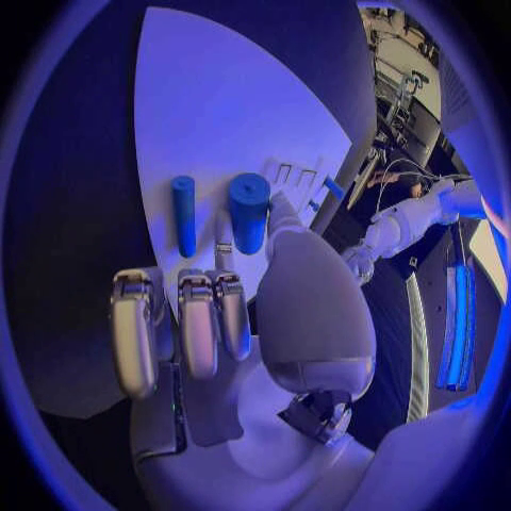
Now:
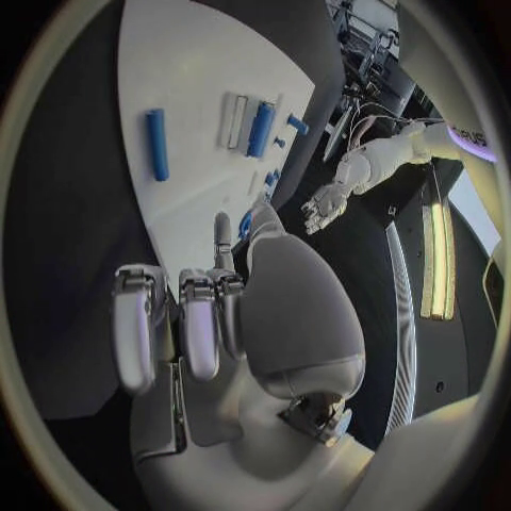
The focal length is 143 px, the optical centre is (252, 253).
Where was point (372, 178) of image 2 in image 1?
[401, 242]
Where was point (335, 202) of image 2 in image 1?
[362, 267]
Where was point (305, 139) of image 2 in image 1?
[335, 196]
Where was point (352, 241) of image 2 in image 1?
[372, 295]
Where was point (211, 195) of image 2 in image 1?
[238, 260]
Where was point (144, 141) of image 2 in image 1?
[169, 208]
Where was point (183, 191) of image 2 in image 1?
[210, 258]
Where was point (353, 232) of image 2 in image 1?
[373, 286]
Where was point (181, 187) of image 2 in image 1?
[208, 255]
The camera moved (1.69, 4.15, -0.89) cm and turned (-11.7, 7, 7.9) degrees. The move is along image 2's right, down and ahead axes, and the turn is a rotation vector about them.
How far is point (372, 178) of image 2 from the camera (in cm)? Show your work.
Same point in image 1: (401, 242)
Lens distortion: too large to triangulate
Depth by eye ~ 32.5 cm
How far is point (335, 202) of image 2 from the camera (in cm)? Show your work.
Same point in image 1: (362, 267)
Lens distortion: too large to triangulate
Depth by eye ~ 37.3 cm
